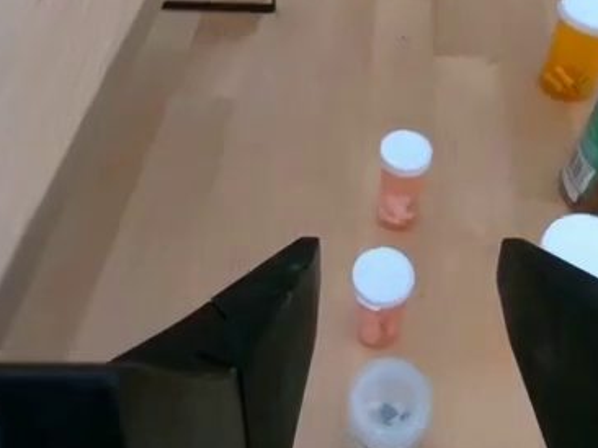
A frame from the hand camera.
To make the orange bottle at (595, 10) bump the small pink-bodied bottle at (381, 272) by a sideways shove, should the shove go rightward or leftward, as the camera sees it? leftward
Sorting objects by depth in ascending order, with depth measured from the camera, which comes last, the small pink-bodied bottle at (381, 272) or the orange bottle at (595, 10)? the orange bottle
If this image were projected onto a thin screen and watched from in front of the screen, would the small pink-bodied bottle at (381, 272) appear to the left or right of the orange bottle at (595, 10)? left
